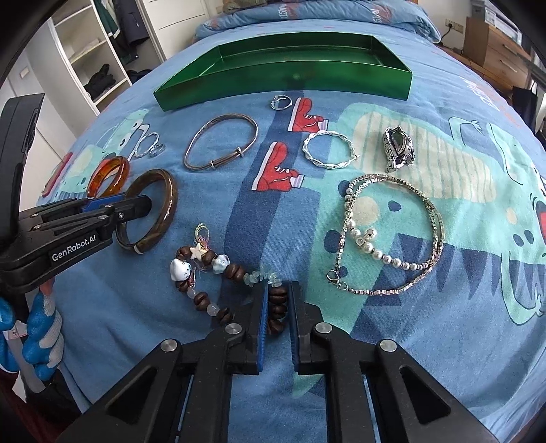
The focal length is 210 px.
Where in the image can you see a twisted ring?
(329, 150)

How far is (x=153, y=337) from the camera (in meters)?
0.113

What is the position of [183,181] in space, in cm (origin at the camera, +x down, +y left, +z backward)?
(-4.0, 7.5, -15.1)

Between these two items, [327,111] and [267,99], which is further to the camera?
[267,99]

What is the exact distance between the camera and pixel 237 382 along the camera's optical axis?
0.091 metres

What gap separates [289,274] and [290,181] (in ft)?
0.192

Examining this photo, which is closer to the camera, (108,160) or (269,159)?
(269,159)

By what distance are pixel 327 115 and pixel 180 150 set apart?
0.138 m

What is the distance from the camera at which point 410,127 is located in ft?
0.448

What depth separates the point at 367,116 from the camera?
0.149m

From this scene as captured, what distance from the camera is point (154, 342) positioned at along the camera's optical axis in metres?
0.111

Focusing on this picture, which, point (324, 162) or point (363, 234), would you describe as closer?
point (363, 234)

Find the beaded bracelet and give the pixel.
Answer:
(204, 259)

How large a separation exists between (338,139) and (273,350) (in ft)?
0.483

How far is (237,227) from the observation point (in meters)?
0.124

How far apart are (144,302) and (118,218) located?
0.067 m

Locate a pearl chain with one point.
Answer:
[392, 238]

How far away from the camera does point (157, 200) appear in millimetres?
152

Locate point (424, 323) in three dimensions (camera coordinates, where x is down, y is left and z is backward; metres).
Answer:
(0.048, -0.076, -0.083)

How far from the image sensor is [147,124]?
23.0cm

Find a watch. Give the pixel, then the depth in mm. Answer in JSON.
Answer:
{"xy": [397, 146], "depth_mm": 127}
